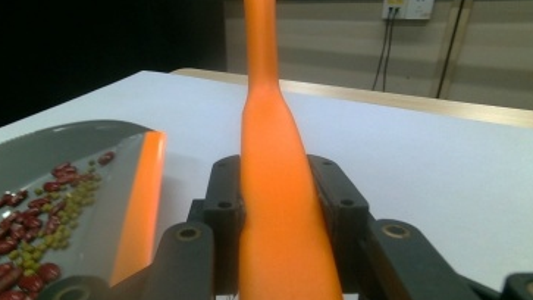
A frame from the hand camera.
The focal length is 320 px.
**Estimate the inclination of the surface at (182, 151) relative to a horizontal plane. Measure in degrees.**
Approximately 0°.

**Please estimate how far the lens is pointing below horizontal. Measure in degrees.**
Approximately 29°.

